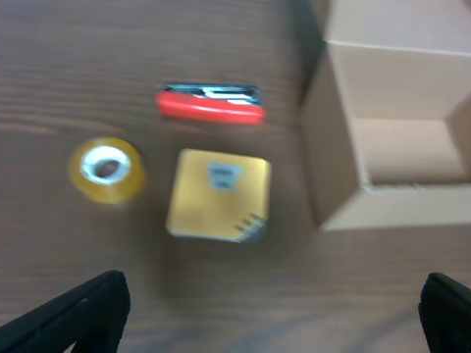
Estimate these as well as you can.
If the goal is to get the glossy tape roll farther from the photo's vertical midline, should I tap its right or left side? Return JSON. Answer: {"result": "right"}
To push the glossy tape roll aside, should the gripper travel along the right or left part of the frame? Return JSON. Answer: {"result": "left"}
